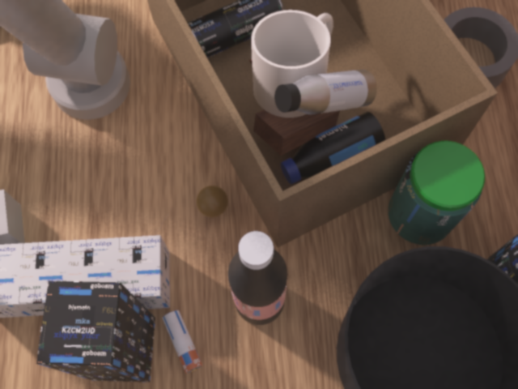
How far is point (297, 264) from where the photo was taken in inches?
30.85

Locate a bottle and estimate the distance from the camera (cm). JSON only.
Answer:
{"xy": [327, 92], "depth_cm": 69.0}

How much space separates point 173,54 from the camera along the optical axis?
87.3 cm

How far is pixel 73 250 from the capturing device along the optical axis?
722 millimetres

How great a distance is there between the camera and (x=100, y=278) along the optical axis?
0.710 metres

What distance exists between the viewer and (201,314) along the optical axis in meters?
0.764

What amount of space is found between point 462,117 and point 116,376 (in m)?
0.459

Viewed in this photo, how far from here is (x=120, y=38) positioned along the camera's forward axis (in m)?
0.902

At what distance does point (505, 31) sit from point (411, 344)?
1.400ft

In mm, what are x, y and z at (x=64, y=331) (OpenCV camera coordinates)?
(-174, 122, 569)

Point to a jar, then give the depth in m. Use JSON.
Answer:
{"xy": [436, 192], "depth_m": 0.668}

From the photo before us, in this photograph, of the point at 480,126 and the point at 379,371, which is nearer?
the point at 379,371

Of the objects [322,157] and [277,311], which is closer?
[277,311]

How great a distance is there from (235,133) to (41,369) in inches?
14.05

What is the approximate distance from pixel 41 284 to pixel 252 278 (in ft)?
0.859

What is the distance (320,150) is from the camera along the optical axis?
0.777m

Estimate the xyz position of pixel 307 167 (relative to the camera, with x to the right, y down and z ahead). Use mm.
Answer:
(59, -33, 781)

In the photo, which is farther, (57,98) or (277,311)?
(57,98)

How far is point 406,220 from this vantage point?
73.8 cm
